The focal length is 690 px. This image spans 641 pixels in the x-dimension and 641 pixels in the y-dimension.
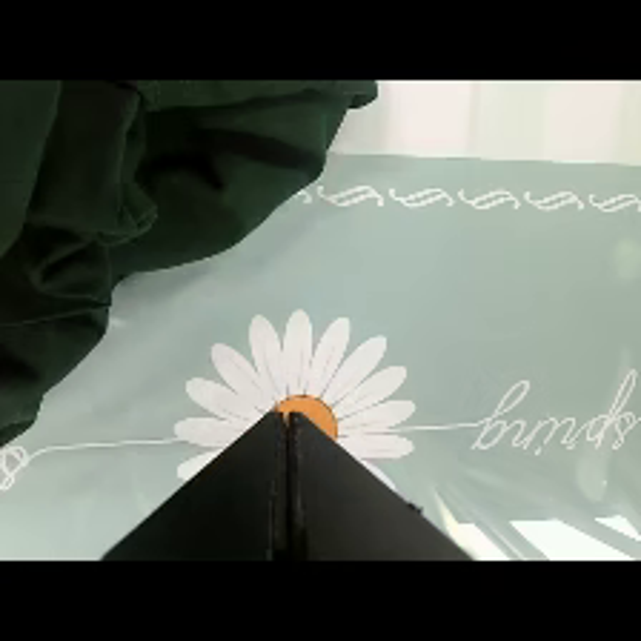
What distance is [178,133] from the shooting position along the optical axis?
284 millimetres

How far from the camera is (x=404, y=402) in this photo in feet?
1.13

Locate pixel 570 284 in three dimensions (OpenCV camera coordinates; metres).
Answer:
(0.139, -0.024, 0.352)

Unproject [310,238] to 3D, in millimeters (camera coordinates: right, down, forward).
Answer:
(5, -43, 316)

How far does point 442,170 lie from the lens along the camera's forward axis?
324 mm

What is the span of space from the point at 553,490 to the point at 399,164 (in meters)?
0.20

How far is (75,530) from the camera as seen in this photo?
31.7cm

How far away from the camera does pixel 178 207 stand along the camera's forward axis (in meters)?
0.29

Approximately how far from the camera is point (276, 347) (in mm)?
322

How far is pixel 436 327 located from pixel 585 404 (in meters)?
0.10

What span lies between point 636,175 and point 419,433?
0.561ft

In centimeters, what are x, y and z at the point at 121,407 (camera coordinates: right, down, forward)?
(-8.0, 3.4, 31.1)

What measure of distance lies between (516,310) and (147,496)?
0.665ft

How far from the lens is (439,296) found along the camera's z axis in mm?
336

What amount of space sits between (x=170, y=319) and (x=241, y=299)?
0.110 ft

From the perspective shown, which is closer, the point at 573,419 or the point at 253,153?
the point at 253,153

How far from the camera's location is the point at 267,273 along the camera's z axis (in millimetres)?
314

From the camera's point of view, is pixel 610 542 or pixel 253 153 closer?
pixel 253 153

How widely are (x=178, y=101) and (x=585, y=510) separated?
0.30 m

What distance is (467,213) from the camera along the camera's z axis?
33.1cm
